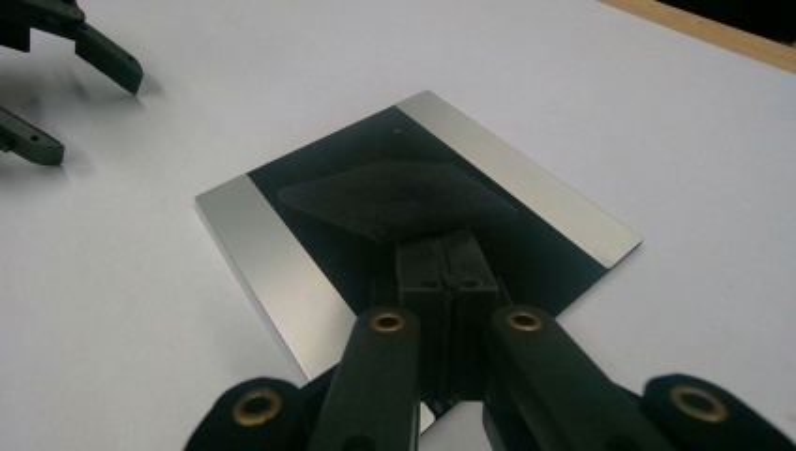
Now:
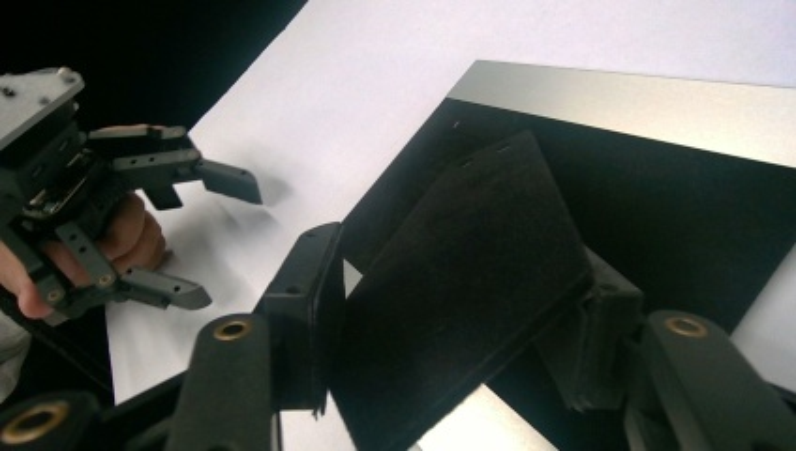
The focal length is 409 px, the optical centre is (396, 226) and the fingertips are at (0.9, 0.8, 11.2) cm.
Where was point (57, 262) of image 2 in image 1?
out of view
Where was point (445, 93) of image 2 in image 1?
[394, 102]
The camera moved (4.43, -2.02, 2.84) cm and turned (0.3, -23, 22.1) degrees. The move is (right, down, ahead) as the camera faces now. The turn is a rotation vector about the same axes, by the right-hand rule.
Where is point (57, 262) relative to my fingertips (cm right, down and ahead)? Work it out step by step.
In image 1: out of view, so can't triangulate
Estimated depth ~ 22.1 cm
Right of the camera ~ -18.5 cm
Down from the camera ~ 1.9 cm
From the fingertips = (right, down, depth) - fingertips = (-18.5, 1.9, 22.1) - (0.9, 0.8, 11.2) = (-19.4, 1.1, 10.9) cm
If I closed now, would that point be between the fingertips? no
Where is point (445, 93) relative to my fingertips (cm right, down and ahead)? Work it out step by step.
In image 1: (394, 102)
Lens distortion: small
With the camera's turn undone = (394, 102) rotated by (-0.3, 23, -22.1) degrees = (511, 75)
Disparity in x = 511 - 445 = 66 px
Pixels from centre = 511 - 396 = 115 px
Depth = (focal length * move right - pixels from centre * move ahead) / disparity = (409 * 4.43 - 115 * 2.84) / 66 = (1811.87 - 326.6) / 66 = 1485.27 / 66 = 22.5 cm
Right of the camera = (x - centre x) * depth / focal length = (445 - 396) * 22.5 / 409 = 2.7 cm
Down from the camera = (y - centre y) * depth / focal length = (93 - 226) * 22.5 / 409 = -7.3 cm
From the fingertips = (right, down, depth) - fingertips = (2.7, -7.3, 22.5) - (0.9, 0.8, 11.2) = (1.8, -8.1, 11.3) cm
If I closed now, would that point be between the fingertips? no
